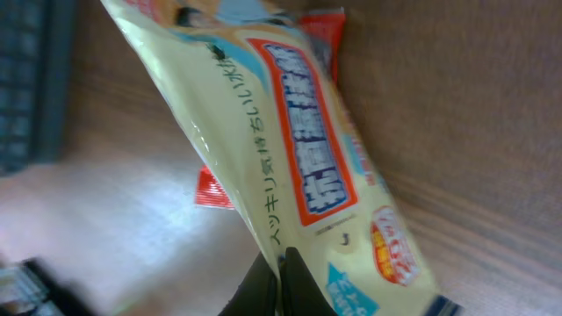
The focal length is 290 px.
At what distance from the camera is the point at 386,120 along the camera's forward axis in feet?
0.716

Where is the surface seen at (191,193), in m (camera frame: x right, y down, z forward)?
(-0.096, 0.040, 0.315)

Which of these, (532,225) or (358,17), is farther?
(358,17)

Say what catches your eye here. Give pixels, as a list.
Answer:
- packet [299, 149]

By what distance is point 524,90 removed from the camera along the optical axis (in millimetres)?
180

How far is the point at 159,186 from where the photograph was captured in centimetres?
33.8

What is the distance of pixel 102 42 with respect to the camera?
1.241 ft

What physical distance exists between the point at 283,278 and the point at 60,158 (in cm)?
50.0

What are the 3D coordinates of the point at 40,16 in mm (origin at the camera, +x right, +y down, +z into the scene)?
(-310, -184, 368)

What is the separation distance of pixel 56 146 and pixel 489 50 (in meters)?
0.547

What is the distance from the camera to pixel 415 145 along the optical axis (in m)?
0.209

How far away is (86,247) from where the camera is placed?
41.7 centimetres

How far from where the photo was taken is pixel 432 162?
0.672 ft

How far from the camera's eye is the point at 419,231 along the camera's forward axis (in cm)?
21.0

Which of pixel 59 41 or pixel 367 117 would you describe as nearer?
pixel 367 117

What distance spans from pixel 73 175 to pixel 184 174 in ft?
0.756

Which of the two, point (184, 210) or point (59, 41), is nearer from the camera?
point (184, 210)

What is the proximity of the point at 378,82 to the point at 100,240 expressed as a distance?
0.413 metres
